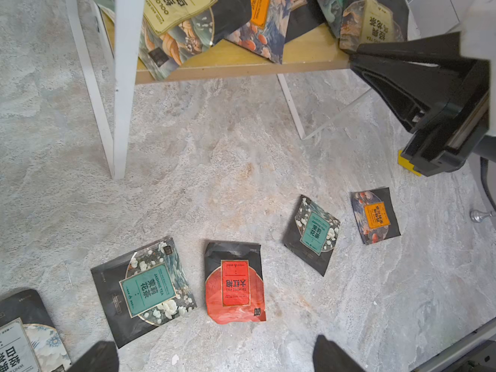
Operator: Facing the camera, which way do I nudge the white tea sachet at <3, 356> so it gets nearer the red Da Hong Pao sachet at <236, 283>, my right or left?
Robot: Left.
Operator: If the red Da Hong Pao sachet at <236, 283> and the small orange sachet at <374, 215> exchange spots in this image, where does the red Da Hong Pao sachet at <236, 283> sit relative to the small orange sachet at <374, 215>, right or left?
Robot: Right.
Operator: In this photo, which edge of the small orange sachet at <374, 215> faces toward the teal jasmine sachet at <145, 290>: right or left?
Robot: Left.
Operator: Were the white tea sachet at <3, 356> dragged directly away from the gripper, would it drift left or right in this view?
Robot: Left.
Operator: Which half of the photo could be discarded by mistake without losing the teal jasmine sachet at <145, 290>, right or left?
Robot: Right.
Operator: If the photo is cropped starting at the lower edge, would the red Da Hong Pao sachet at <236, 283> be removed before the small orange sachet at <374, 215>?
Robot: Yes.
